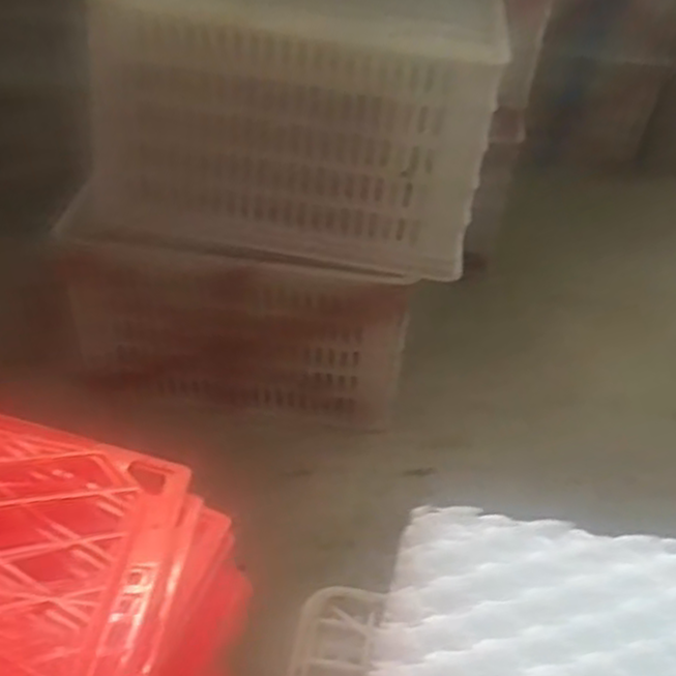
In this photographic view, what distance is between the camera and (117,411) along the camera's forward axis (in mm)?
1427

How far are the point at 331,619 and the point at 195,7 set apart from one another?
77.9 centimetres

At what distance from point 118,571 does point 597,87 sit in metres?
2.17

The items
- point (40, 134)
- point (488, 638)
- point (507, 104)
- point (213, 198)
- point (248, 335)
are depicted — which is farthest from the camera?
point (40, 134)

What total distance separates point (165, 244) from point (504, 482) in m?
0.65

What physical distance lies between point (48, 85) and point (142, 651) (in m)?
1.57

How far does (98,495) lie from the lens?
0.46 meters

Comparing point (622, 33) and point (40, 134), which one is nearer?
point (40, 134)

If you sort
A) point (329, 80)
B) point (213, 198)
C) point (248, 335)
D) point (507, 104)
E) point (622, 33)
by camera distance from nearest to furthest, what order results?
1. point (329, 80)
2. point (213, 198)
3. point (248, 335)
4. point (507, 104)
5. point (622, 33)

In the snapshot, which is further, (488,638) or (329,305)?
(329,305)

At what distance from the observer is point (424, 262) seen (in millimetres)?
1192

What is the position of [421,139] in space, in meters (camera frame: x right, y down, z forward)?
(0.108, -0.250, 1.100)

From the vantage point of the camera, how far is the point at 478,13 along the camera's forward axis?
118.5 centimetres

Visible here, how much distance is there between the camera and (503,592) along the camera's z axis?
503mm

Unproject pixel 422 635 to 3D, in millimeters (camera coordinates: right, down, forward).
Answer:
(53, 185, 479)

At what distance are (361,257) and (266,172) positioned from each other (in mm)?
178

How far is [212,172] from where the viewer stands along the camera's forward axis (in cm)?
116.8

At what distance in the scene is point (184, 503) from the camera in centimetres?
49.7

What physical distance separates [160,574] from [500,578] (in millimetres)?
220

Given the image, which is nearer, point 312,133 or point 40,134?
point 312,133

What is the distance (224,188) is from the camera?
117.8 cm

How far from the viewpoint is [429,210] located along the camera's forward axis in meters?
1.15

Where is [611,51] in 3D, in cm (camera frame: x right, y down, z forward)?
(70.2, -71.9, 222.4)
